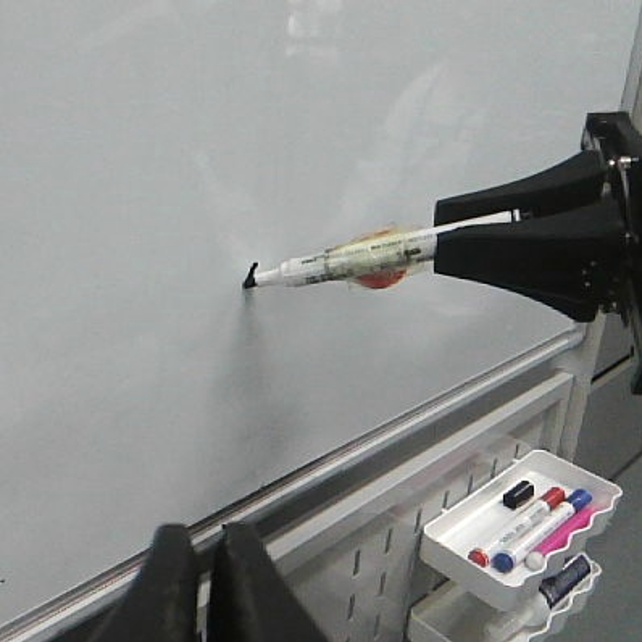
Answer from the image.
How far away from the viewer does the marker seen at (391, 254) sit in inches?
14.6

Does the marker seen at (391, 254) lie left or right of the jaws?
right

